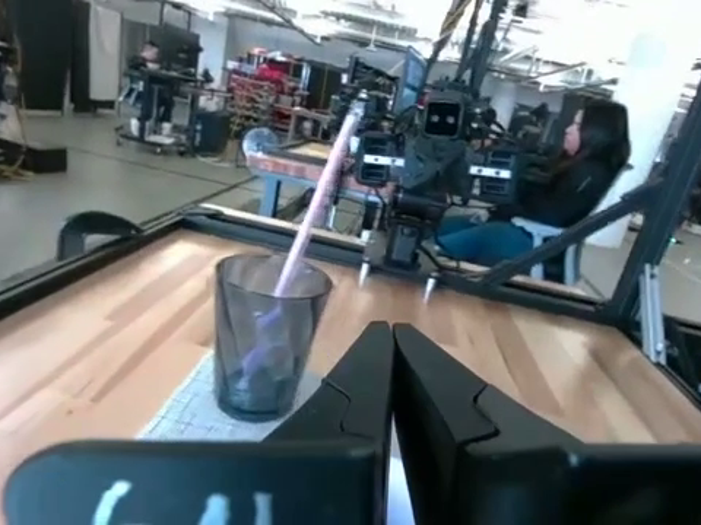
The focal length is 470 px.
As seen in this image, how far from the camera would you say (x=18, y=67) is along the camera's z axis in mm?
4329

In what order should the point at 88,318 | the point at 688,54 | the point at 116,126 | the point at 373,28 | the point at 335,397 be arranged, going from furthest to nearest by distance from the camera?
the point at 116,126 > the point at 373,28 > the point at 688,54 > the point at 88,318 > the point at 335,397

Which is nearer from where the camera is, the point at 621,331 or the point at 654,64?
the point at 621,331

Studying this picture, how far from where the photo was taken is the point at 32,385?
0.367 meters

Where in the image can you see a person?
(584, 161)

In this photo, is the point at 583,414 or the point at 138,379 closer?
the point at 138,379

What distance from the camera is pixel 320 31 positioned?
4595mm

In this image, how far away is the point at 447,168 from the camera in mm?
567

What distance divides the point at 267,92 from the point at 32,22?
87.31 inches

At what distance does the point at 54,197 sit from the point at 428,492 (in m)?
4.457

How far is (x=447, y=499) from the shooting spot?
6.5 cm

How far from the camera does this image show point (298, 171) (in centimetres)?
193.6

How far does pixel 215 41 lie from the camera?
4.835 metres

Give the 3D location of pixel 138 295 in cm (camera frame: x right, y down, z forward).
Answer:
(-24.7, 3.8, 54.8)

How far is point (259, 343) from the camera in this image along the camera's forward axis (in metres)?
0.349

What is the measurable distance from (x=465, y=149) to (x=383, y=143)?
10.0cm

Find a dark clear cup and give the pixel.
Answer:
(269, 328)

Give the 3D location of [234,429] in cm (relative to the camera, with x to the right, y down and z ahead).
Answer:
(-9.1, 13.0, 36.7)

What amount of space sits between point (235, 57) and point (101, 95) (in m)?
1.527
